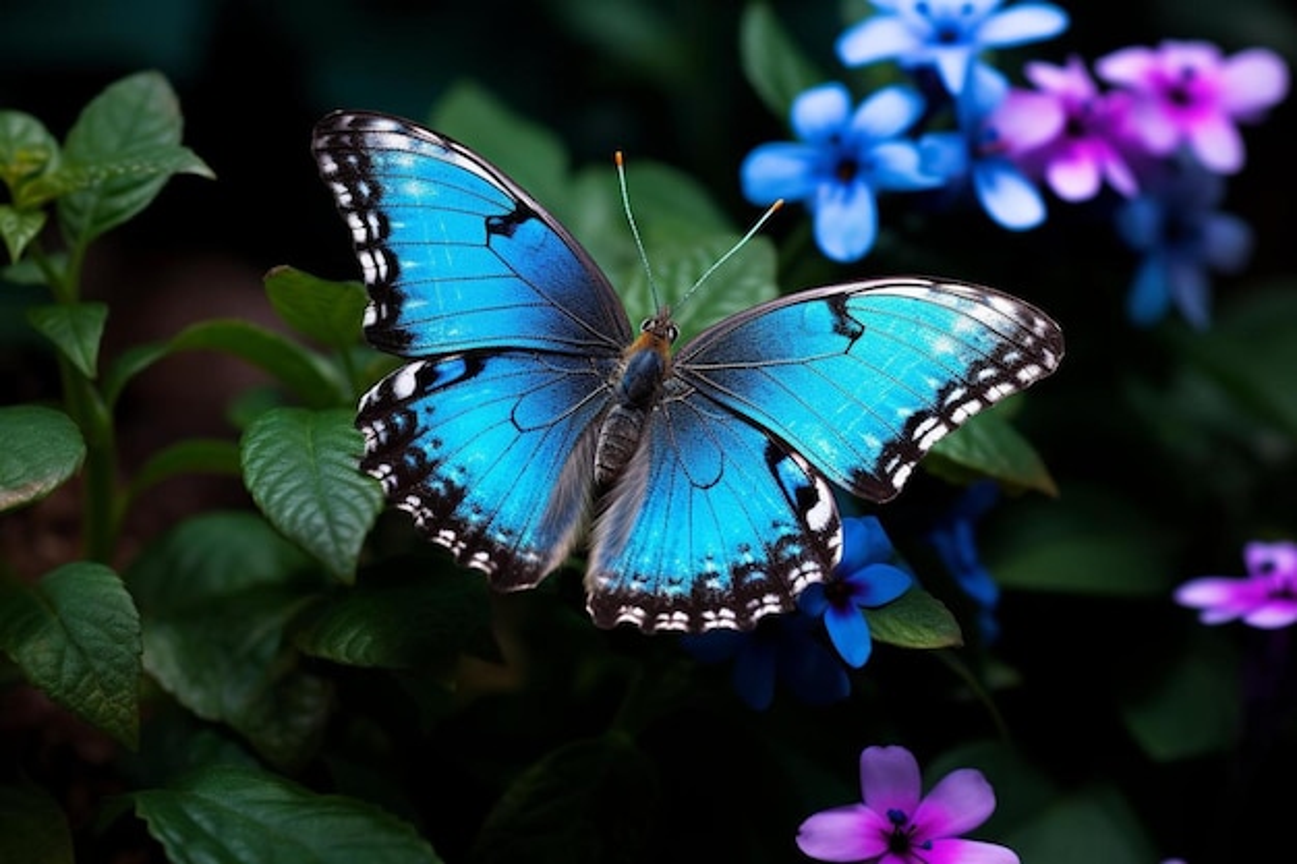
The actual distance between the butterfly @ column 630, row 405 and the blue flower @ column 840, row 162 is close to 7.3 cm.
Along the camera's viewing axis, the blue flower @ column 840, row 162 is 40.0 cm out.
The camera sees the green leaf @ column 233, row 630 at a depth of 38.0 cm.
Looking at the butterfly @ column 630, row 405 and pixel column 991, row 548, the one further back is pixel column 991, row 548.
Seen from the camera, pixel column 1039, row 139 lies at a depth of 40.9 cm.
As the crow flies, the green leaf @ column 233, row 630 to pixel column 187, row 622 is 1.0 cm.
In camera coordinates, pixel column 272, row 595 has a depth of 38.5 cm.
